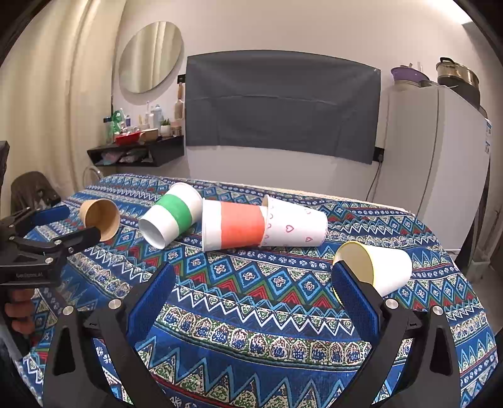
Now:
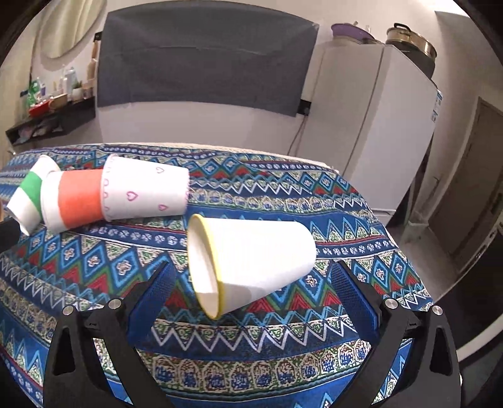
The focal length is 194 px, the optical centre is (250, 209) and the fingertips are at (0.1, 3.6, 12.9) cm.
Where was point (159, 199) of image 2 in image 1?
[308, 233]
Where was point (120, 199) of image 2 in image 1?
[279, 230]
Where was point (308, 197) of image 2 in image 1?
[397, 236]
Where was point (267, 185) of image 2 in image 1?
[368, 227]
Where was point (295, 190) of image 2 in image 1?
[388, 231]
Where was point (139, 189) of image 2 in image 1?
[294, 224]
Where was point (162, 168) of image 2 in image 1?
[308, 210]
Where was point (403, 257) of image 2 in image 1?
[464, 278]
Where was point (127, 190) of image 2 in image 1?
[286, 224]
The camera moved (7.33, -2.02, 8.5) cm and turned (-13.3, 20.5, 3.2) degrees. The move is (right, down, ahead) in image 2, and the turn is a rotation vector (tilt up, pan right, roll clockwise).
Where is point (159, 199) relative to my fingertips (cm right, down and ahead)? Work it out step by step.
In image 1: (308, 233)
Lens distortion: too large to triangulate
Depth ≈ 17.5 cm
Right of the camera ≈ -8.9 cm
Down from the camera ≈ -1.0 cm
From the fingertips = (right, down, depth) - fingertips = (-8.9, -1.0, 17.5) - (0.1, 3.6, 12.9) = (-9.0, -4.6, 4.6) cm
If I closed now, would that point be between the fingertips? no
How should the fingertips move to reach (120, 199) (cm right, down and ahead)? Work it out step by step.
In image 1: (279, 230)
Lens distortion: too large to triangulate
Depth ≈ 15.4 cm
Right of the camera ≈ -12.3 cm
Down from the camera ≈ -1.0 cm
From the fingertips = (right, down, depth) - fingertips = (-12.3, -1.0, 15.4) - (0.1, 3.6, 12.9) = (-12.4, -4.6, 2.5) cm
If I closed now, would that point be between the fingertips? no
